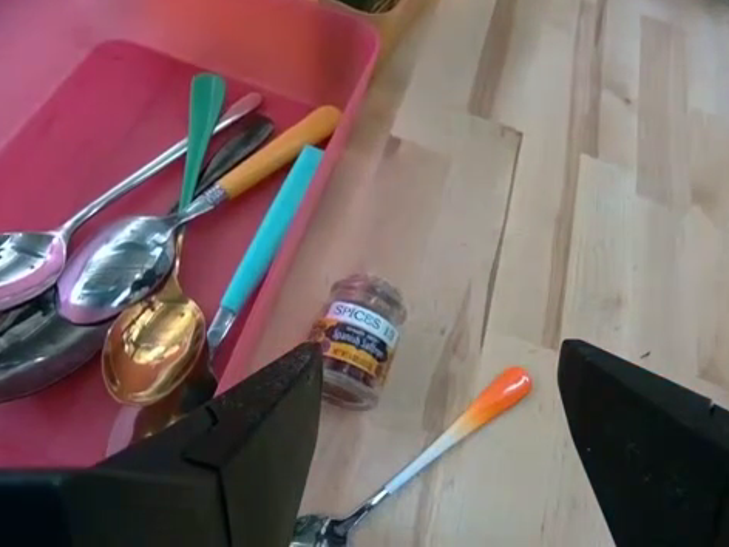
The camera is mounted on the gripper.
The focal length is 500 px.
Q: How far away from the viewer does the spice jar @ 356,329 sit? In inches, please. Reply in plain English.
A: The spice jar @ 356,329 appears at a camera distance of 8.7in.
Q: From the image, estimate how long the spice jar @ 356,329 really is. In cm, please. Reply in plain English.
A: The span of the spice jar @ 356,329 along its longest direction is 6.1cm.
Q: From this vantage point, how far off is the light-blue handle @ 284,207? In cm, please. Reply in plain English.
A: The light-blue handle @ 284,207 is at a depth of 27.2cm.
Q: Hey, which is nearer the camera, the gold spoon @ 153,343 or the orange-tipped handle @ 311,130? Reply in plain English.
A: In this photo, of the gold spoon @ 153,343 and the orange-tipped handle @ 311,130, the one closer to the camera is the gold spoon.
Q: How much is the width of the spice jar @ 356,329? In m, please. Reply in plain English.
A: To grasp the spice jar @ 356,329, the gripper must open about 0.037m.
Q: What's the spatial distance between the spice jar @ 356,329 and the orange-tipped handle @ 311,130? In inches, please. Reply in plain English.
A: The orange-tipped handle @ 311,130 lies at a distance from the spice jar @ 356,329 of about 5.6in.
